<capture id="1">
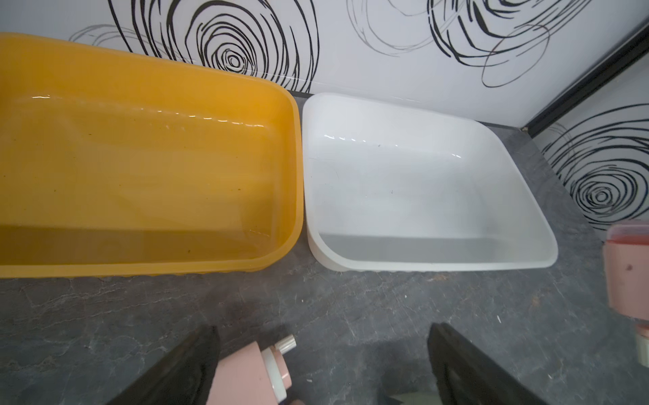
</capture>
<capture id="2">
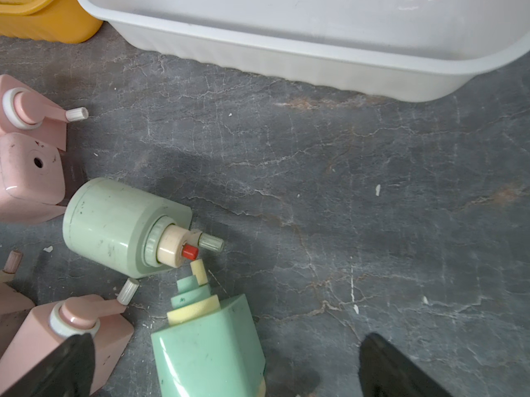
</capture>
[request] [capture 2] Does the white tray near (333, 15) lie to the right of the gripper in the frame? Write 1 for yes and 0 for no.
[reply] 1
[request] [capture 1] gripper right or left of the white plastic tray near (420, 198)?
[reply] Left
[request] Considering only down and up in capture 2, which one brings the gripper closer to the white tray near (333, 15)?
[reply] Up
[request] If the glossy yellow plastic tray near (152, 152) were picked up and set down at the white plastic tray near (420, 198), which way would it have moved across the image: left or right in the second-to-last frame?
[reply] Right
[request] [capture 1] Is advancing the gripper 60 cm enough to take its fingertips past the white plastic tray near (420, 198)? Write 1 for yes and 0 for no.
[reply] 1
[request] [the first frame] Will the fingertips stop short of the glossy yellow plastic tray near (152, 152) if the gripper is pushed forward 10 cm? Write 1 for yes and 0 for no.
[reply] 1
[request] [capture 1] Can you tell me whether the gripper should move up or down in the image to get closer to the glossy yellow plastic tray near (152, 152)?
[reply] Up
